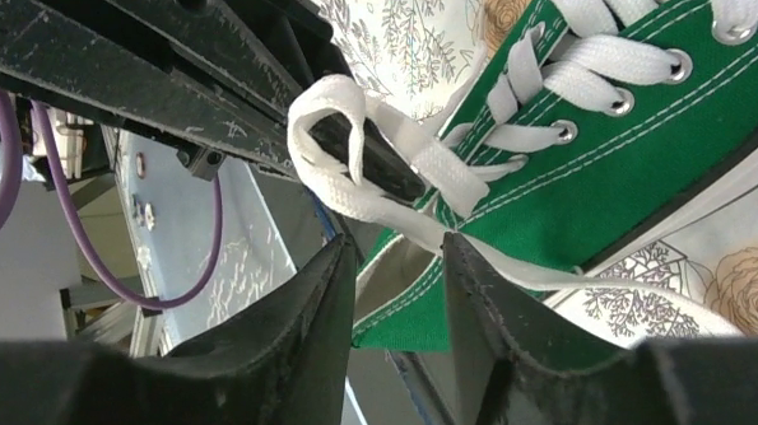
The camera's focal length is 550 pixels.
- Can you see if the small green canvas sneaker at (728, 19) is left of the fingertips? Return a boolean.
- false
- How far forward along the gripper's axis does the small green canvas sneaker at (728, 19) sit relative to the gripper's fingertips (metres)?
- about 0.029 metres
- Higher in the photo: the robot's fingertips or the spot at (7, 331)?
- the robot's fingertips
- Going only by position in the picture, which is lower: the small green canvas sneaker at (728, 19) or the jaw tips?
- the jaw tips
